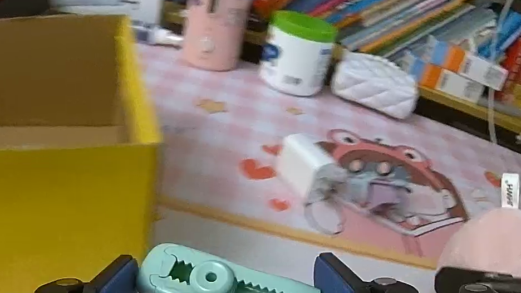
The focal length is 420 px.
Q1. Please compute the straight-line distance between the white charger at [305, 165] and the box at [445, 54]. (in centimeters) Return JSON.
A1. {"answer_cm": 42.7}

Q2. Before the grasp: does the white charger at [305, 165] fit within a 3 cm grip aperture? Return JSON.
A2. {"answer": false}

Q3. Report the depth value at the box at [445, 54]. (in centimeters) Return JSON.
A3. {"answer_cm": 62.0}

